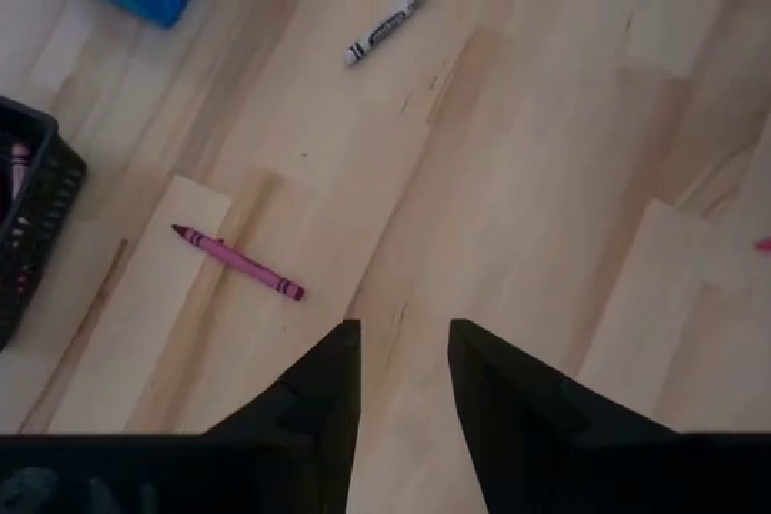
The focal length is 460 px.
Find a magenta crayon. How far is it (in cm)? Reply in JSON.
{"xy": [214, 247], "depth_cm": 28.0}
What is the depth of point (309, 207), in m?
0.285
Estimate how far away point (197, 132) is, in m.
0.292
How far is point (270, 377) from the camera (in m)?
0.276
